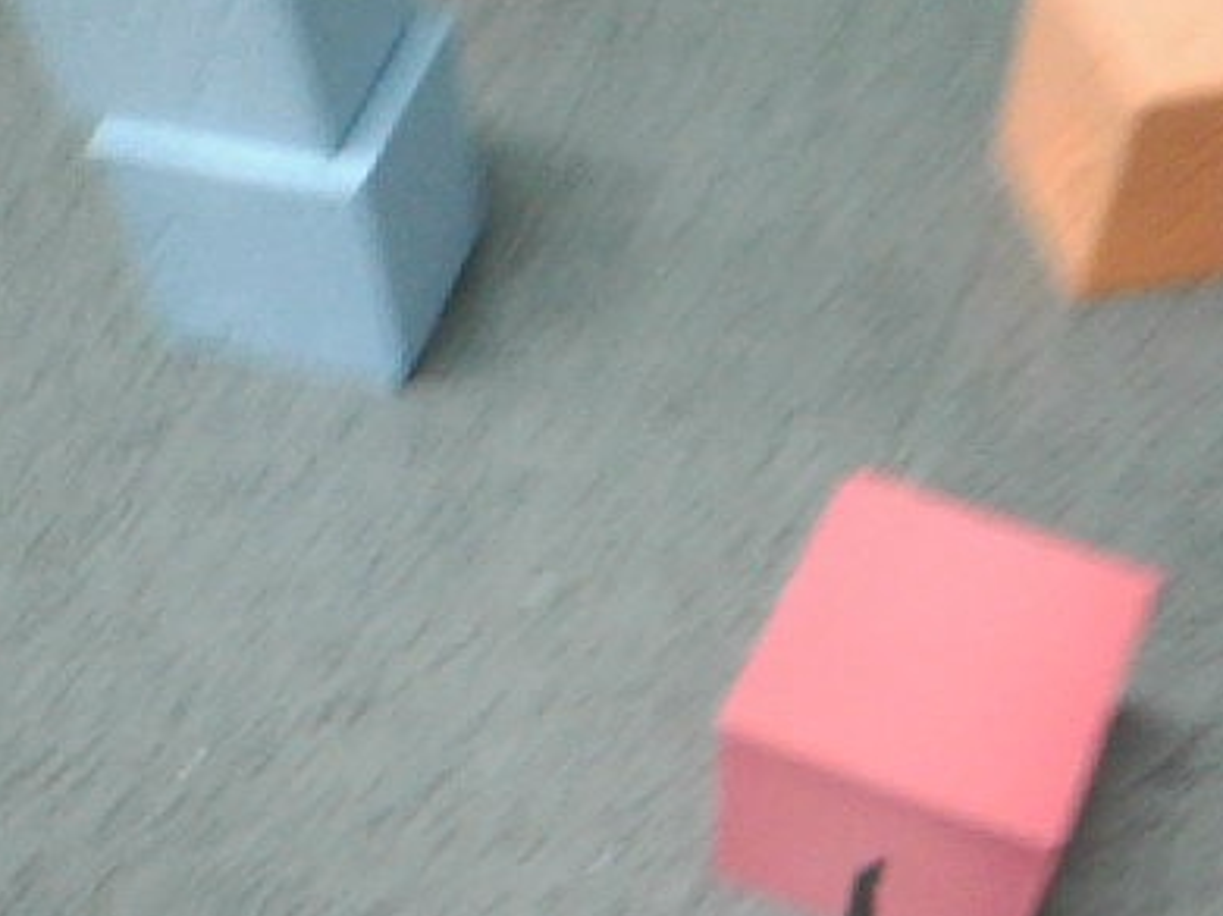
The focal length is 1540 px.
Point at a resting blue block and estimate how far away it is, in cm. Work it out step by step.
Pixel: (296, 258)
Opposite edges: (149, 287), (479, 178)
Apparent size = sqrt((479 - 149)^2 + (287 - 178)^2) = 348 px
True size ≈ 8.3 cm
Depth = focal length * true size / apparent size = 1540 * 8.3 / 348 = 36.7 cm
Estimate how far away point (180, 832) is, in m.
0.313
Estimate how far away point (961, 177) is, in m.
0.429
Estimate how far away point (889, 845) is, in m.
0.274
